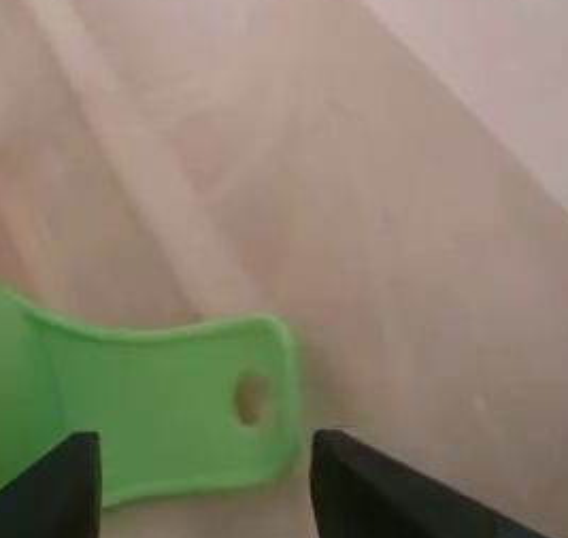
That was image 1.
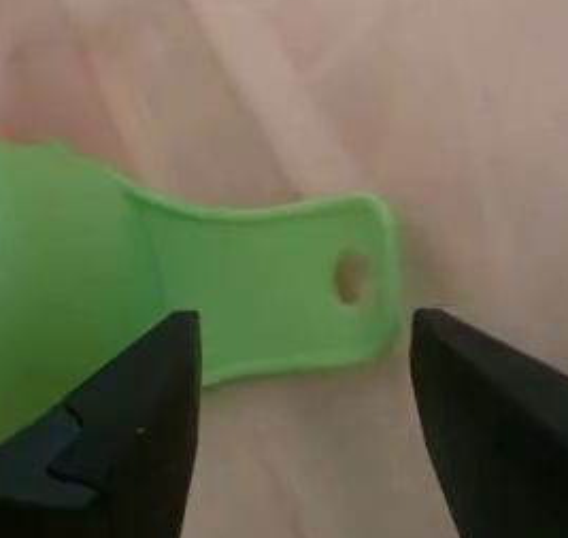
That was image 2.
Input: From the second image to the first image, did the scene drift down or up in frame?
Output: down
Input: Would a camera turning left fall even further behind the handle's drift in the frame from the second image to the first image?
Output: no
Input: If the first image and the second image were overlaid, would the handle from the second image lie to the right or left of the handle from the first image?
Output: right
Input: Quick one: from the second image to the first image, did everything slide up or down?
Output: down
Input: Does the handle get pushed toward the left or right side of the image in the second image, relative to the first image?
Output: right
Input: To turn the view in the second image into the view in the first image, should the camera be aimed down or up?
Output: up
